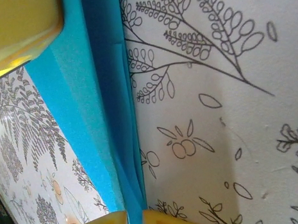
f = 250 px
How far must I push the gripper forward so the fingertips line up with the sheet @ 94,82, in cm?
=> 1 cm
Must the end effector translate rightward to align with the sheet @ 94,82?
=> no
